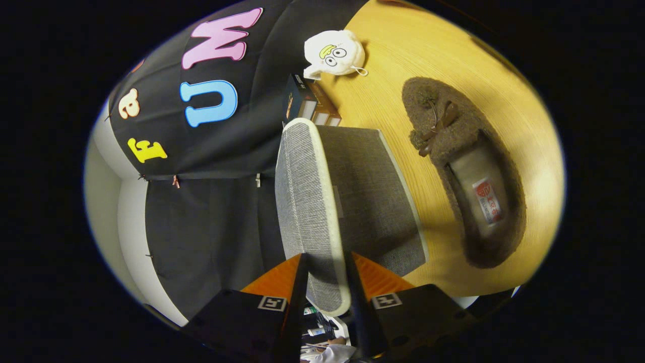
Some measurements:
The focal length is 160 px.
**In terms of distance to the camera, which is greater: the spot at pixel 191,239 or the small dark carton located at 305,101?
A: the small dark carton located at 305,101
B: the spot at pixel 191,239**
B

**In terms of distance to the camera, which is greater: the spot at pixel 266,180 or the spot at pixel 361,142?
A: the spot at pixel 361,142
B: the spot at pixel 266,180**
B

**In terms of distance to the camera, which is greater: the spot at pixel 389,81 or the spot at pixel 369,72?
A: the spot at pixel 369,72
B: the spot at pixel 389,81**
A

